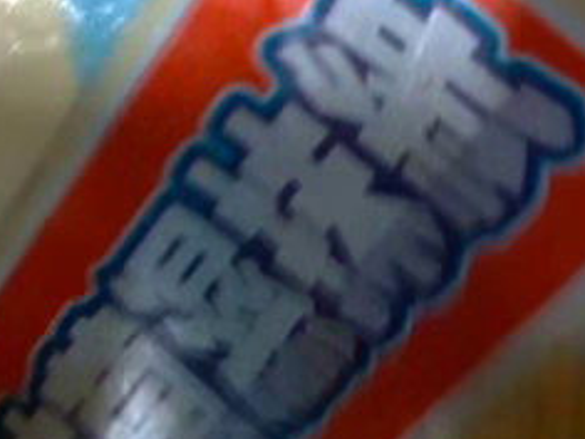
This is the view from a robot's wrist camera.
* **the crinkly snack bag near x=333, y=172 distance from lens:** 8.9 cm.
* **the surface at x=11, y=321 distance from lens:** 9.9 cm.
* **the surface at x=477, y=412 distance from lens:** 9.4 cm.
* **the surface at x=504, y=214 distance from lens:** 8.7 cm.
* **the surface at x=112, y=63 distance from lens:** 9.0 cm.
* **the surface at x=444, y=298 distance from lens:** 9.1 cm.
